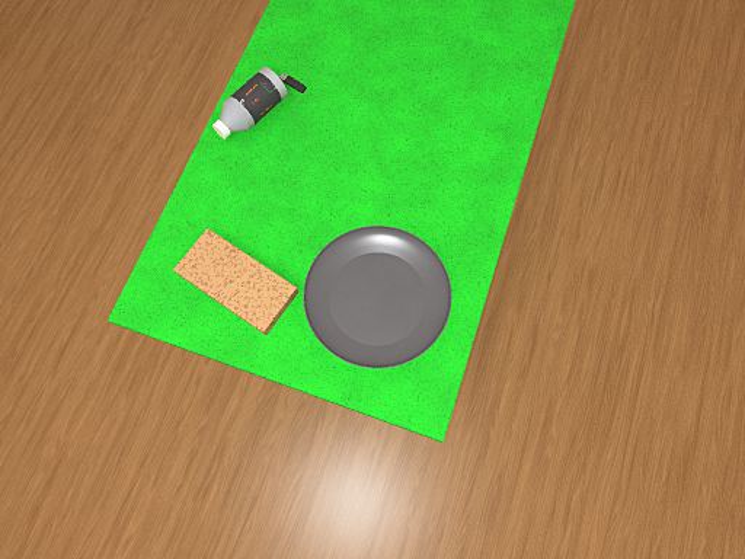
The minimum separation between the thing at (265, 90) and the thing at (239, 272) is 16.5 centimeters.
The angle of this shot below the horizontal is 72 deg.
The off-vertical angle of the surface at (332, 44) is 90 deg.
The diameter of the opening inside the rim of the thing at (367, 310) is 22.6 centimeters.
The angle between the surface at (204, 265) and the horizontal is 0 deg.
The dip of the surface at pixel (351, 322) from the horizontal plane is 0 deg.
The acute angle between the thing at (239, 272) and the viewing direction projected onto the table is 54 deg.
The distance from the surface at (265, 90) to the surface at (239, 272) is 31.6 centimeters.
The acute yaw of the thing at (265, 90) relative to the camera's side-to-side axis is 48 deg.
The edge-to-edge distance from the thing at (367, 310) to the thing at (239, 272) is 1.0 centimeters.
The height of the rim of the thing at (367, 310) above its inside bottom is 2.0 centimeters.
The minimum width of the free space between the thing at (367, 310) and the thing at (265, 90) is 25.2 centimeters.
